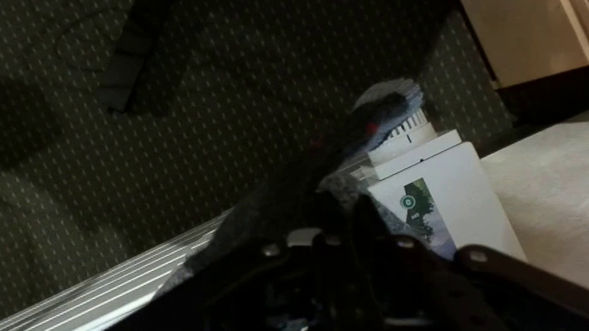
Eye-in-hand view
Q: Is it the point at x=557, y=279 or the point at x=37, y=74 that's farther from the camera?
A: the point at x=37, y=74
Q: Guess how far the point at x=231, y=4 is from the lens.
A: about 97 cm
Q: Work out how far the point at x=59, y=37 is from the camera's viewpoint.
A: about 99 cm
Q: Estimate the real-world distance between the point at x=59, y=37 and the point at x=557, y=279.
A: about 111 cm
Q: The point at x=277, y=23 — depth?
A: about 98 cm
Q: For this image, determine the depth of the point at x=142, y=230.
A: about 101 cm
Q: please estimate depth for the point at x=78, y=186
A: about 101 cm
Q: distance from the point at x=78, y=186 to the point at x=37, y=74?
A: about 28 cm
